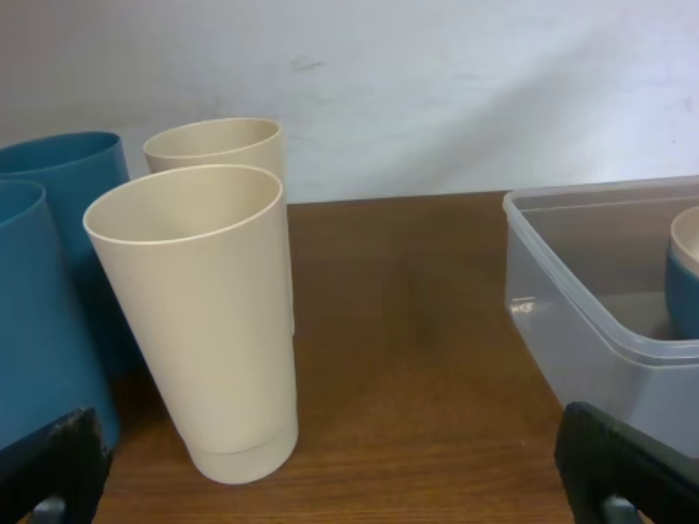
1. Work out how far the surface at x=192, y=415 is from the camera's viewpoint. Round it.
~10 inches.
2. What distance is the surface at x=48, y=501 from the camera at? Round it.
~3 inches.
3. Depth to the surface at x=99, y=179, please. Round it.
~11 inches.
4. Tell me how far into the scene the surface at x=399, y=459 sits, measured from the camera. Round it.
~11 inches.
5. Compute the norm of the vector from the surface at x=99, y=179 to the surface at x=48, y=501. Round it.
~10 inches.
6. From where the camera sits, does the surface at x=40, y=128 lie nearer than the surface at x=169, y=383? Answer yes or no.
No.
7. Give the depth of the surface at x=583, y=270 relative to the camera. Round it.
~16 inches.
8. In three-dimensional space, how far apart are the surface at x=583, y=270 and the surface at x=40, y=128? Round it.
~25 inches.
